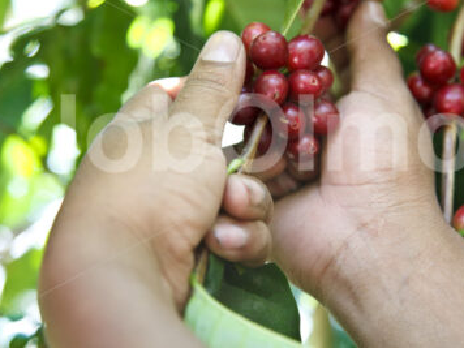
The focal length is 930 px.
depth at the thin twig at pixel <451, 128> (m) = 0.390
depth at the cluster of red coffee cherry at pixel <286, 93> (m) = 0.336
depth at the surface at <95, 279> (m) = 0.261
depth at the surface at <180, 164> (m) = 0.299
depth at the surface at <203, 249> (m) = 0.297
